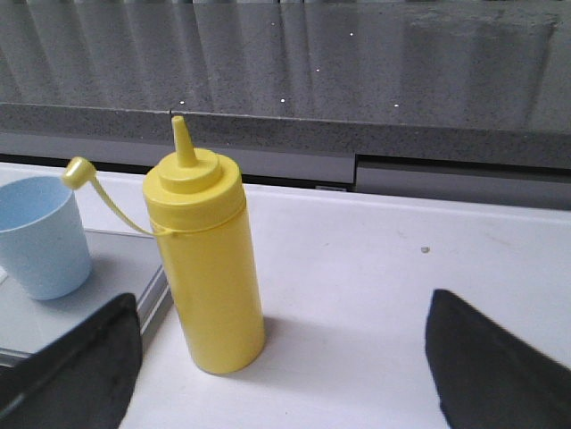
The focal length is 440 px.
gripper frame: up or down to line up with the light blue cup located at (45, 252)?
down
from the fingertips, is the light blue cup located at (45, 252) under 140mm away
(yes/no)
No.
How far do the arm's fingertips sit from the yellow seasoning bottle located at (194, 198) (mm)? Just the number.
150
